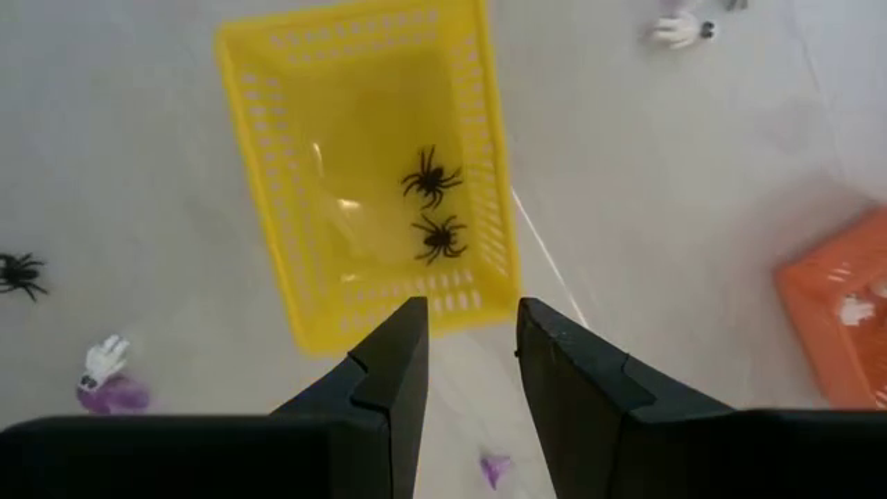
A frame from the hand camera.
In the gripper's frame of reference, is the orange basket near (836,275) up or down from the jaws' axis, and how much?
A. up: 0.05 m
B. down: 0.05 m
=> B
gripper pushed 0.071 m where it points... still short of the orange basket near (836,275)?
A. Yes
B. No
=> A
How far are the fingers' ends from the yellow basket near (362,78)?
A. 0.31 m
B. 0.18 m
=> B
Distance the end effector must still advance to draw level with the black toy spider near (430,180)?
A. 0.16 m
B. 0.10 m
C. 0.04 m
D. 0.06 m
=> A
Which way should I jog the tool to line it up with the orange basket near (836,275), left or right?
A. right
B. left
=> A
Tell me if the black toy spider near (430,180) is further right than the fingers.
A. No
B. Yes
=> A
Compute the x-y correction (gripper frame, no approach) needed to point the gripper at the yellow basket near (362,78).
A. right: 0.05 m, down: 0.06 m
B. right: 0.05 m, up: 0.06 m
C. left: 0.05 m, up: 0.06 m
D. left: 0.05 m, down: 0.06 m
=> C
